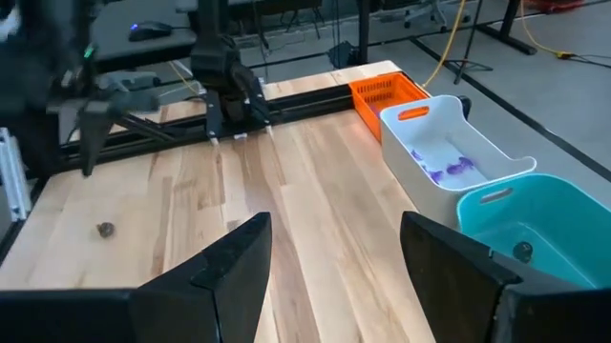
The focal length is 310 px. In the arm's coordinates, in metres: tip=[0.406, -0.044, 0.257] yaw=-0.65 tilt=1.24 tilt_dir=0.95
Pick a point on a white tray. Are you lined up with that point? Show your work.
White tray: at (444, 160)
Spot straight below the gripper: below the image
Error right in the image: about 0.185 m
Error up in the image: about 0.327 m
Image right, in the arm's axes = (cos(yaw), sin(yaw)) = (cos(-0.65), sin(-0.65)) = (0.796, -0.605)
Image up, in the arm's axes = (-sin(yaw), cos(yaw)) = (0.605, 0.796)
Move = error right * image right + error up * image up = 0.185 * (0.796, -0.605) + 0.327 * (0.605, 0.796) = (0.345, 0.148) m
New position = tip + move = (0.406, -0.044) + (0.345, 0.148) = (0.751, 0.104) m
Distance to move = sqrt(0.345^2 + 0.148^2) = 0.375 m
Lined up (within 0.02 m)? 0.375 >= 0.02, so no
